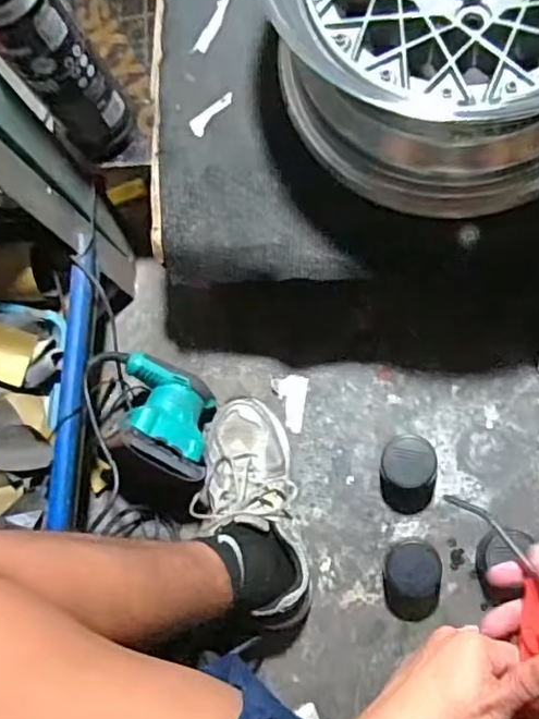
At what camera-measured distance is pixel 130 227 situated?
3.086 feet

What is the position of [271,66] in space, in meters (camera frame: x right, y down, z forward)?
(0.006, -0.320, 0.741)

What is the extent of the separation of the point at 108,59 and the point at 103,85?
133 mm

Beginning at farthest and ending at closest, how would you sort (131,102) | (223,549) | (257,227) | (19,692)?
(131,102)
(257,227)
(223,549)
(19,692)

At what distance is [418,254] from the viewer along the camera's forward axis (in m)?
0.767

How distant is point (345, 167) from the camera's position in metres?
0.695

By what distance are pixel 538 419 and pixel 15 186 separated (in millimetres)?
645

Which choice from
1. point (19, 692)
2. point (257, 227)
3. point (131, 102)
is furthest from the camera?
point (131, 102)

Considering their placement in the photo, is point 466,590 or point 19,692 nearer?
point 19,692

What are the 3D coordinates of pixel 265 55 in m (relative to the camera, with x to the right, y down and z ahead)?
(-0.001, -0.333, 0.744)

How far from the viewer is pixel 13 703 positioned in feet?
1.188

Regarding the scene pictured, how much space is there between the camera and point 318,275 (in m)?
0.688

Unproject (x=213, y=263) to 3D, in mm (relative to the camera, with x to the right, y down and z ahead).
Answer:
(-60, -104, 726)

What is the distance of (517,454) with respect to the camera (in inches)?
29.77

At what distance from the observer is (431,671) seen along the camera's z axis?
1.260 ft

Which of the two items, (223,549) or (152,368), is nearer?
(223,549)

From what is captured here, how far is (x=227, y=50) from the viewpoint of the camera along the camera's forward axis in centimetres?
74.9

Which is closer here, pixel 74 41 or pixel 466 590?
pixel 74 41

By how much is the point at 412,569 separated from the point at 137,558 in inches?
13.61

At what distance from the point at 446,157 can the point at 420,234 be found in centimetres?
10.3

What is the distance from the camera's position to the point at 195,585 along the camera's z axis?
0.555m

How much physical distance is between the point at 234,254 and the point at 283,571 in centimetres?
36.0

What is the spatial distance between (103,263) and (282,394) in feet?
0.905
